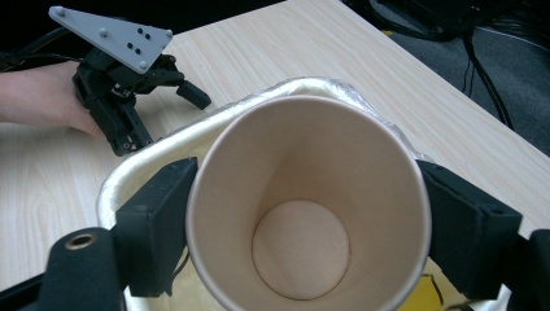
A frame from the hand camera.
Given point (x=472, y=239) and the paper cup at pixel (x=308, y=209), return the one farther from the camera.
the paper cup at pixel (x=308, y=209)
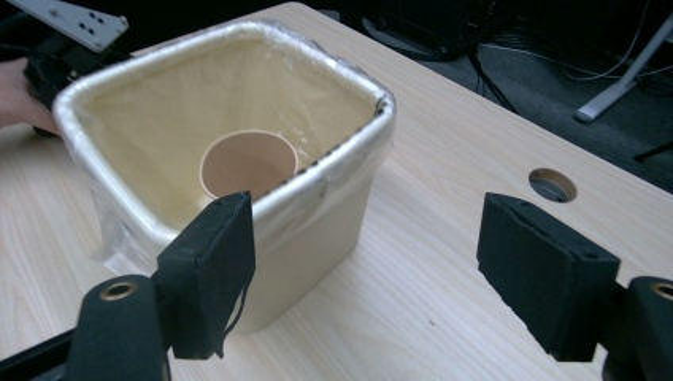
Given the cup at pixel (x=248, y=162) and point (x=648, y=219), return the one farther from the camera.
point (x=648, y=219)
